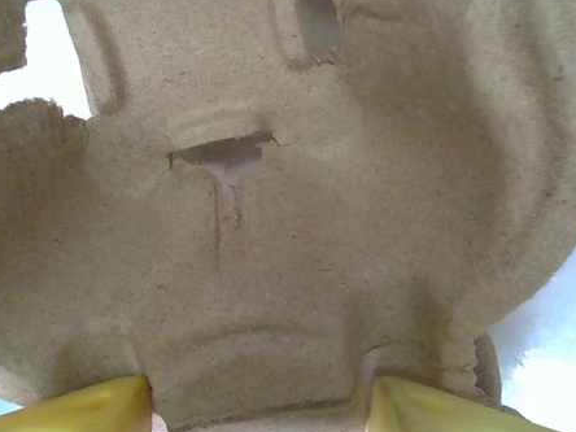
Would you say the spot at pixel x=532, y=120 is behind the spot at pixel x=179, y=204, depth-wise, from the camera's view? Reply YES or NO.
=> NO
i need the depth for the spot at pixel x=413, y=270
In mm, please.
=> 82
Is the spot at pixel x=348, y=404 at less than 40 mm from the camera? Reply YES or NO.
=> NO
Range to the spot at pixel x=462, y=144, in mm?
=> 73
